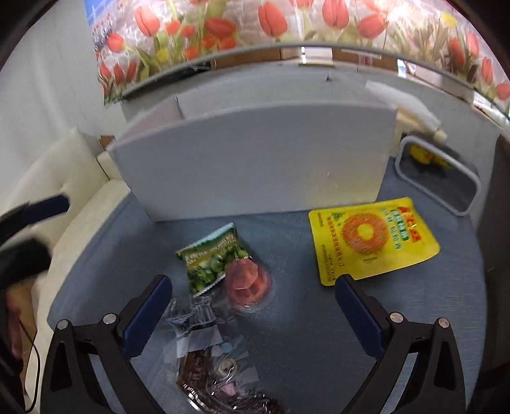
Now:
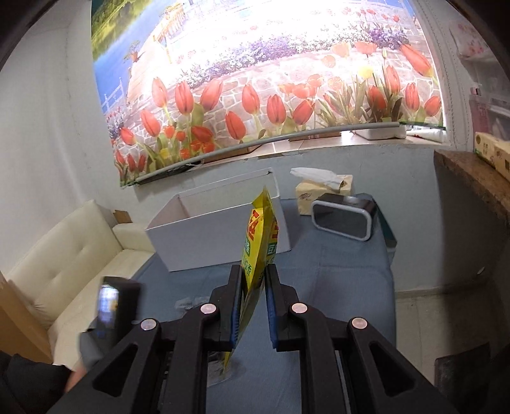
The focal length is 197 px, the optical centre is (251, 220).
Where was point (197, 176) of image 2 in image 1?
[205, 83]
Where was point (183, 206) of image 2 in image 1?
[181, 112]
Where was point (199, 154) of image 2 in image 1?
[212, 52]
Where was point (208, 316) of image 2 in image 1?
on the gripper
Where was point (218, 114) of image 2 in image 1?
[249, 4]
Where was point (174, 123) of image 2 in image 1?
[181, 17]
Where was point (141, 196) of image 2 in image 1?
[129, 114]
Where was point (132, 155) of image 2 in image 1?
[120, 64]
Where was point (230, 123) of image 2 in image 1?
[265, 16]
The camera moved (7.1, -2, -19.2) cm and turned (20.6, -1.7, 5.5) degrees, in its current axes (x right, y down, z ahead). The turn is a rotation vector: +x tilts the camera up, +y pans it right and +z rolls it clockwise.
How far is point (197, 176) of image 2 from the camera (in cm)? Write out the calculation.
Same point in image 1: (205, 83)
Lens distortion: too large to triangulate
Estimated depth ~ 78.0 cm
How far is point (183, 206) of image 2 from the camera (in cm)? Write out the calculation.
Same point in image 1: (181, 112)
Lens distortion: too large to triangulate
Estimated depth ~ 55.9 cm
